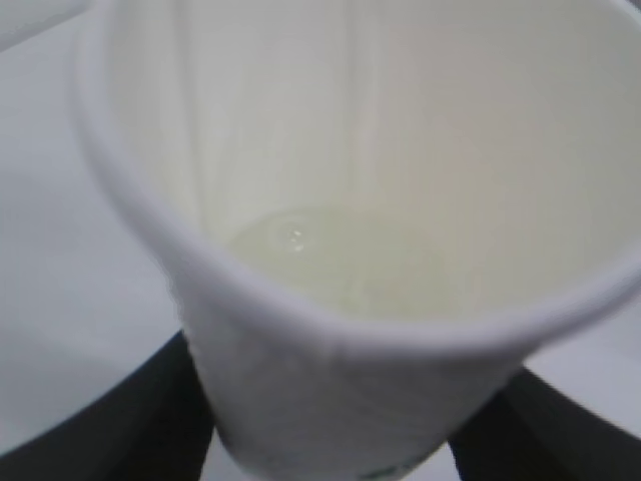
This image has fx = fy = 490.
hey which is further back, the spot at x=50, y=55 or the spot at x=112, y=298
Return JSON.
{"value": "spot at x=50, y=55"}
Nearer to camera: the spot at x=165, y=287, or the spot at x=15, y=130? Return JSON.
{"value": "spot at x=165, y=287"}
Give me the difference in range between the spot at x=16, y=127 and the spot at x=29, y=413, the first being farther. Answer in centimeters. Return JSON.
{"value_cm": 14.0}
Please report the distance between the lens and the spot at x=52, y=335. Answer in centimeters. Return JSON.
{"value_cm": 22.6}
Any idea how far the spot at x=52, y=335 is from the spot at x=165, y=287? Answer in centimeters. Return JSON.
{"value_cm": 5.3}
